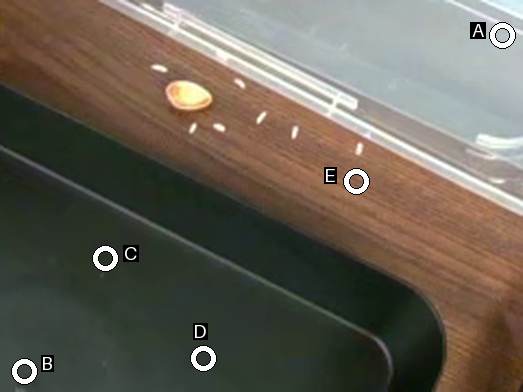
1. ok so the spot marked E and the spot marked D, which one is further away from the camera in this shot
Probably the spot marked E.
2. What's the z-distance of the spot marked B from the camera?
Its depth is about 271 mm.
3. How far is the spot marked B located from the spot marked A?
roughly 217 mm
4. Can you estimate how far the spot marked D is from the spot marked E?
Straight line: 106 mm.
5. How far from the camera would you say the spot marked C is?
About 294 mm.
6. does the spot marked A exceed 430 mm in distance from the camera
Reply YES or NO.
NO
